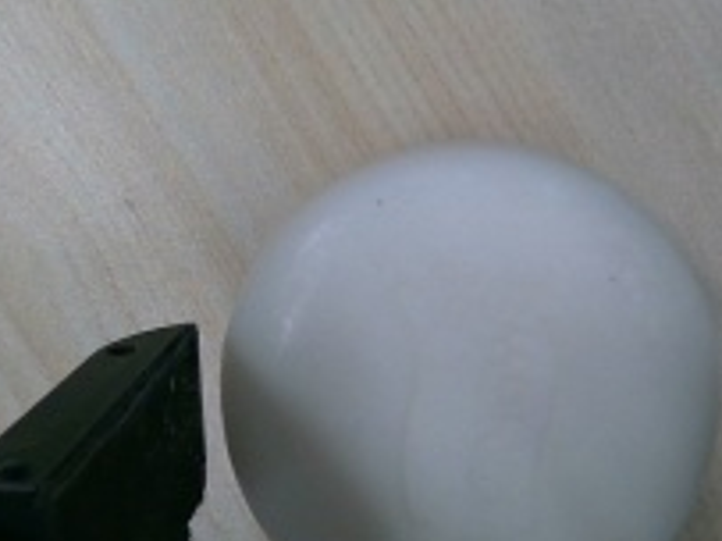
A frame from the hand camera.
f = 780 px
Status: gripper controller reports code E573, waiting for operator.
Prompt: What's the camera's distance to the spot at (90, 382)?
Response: Approx. 8.1 cm.

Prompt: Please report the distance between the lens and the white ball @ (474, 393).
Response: Approx. 9.2 cm.

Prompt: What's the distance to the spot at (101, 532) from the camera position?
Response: Approx. 7.0 cm.

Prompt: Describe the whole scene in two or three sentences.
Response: A smooth, rounded white object rests on a pale surface with a wood-grain look. A dark gripper finger reaches in from the lower left, close to the object. The picture is a little blurry and softly lit.

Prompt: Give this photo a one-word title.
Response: Smoothness

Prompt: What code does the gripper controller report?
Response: The gripper controller reports code E573.

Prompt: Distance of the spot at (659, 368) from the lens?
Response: Approx. 9.1 cm.

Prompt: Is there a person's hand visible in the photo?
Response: No, there is no hand in view.

